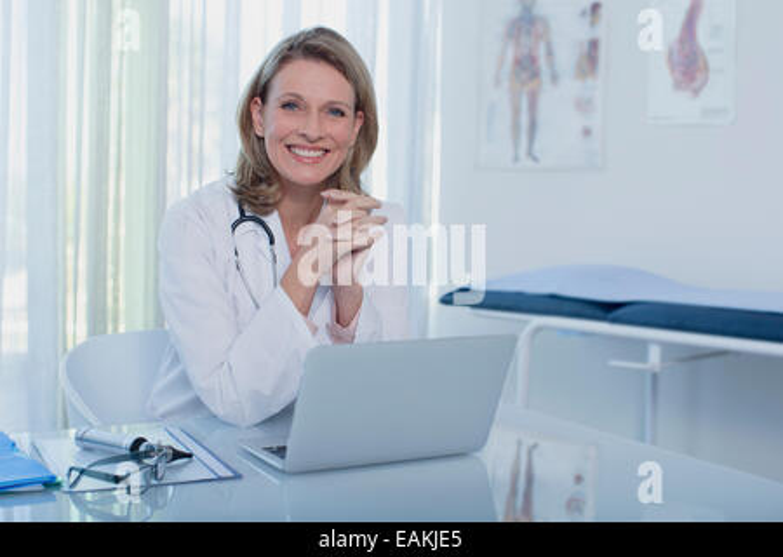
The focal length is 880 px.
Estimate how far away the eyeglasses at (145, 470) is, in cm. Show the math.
Edges: (68, 490), (190, 452)
Actual size ≈ 12.2 cm
Size in the image = √((190 − 68)² + (490 − 452)²) = 128 px
Distance = focal length × actual size ÷ size in the image = 880 × 12.2 ÷ 128 = 83.9 cm
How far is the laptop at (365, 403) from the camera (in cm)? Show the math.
Edges: (246, 445), (492, 426)
Actual size ≈ 24.7 cm
Size in the image = √((492 − 246)² + (445 − 426)²) = 247 px
Distance = focal length × actual size ÷ size in the image = 880 × 24.7 ÷ 247 = 88.0 cm
